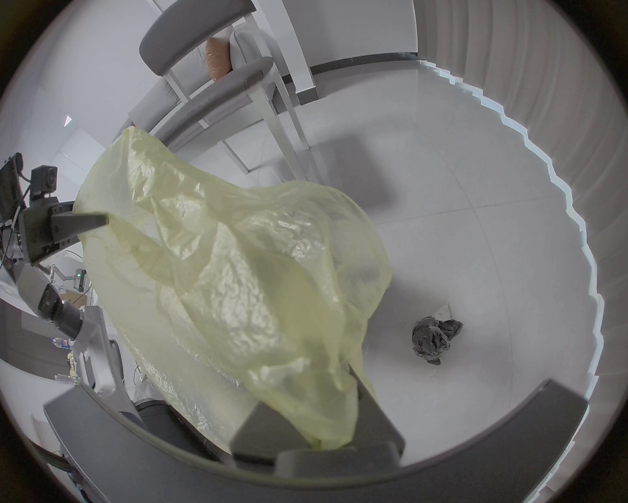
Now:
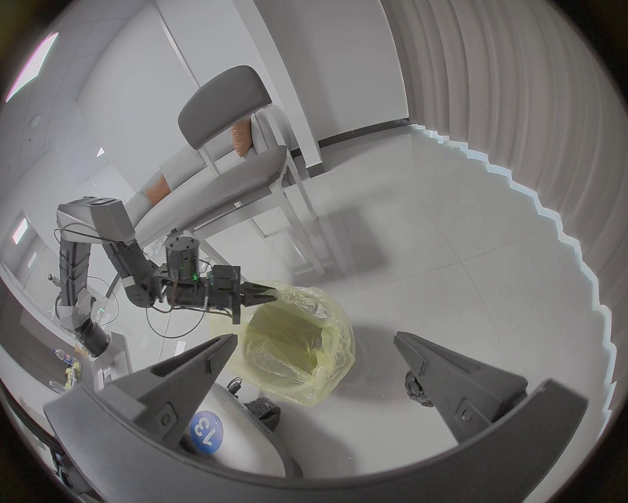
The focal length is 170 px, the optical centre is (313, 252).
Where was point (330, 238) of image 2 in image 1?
[325, 170]
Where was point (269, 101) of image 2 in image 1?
[252, 9]
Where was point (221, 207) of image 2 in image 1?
[186, 127]
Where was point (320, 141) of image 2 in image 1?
[313, 68]
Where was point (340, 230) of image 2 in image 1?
[336, 161]
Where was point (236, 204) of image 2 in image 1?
[205, 122]
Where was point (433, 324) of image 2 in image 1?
[440, 272]
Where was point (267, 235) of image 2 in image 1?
[251, 169]
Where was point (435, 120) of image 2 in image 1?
[448, 59]
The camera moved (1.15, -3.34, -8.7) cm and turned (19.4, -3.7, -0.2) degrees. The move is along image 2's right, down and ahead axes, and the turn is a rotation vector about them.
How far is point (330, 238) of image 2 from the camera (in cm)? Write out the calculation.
Same point in image 1: (325, 170)
Lens distortion: small
With the camera's turn undone = (325, 170) rotated by (-19.4, 3.7, 0.2) degrees = (335, 233)
Disparity in x = 335 − 330 = 5 px, too small to triangulate
Depth by eye ≈ 79.8 cm
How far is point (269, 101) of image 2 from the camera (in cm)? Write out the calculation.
Same point in image 1: (252, 9)
Lens distortion: too large to triangulate
Depth by eye ≈ 49.0 cm
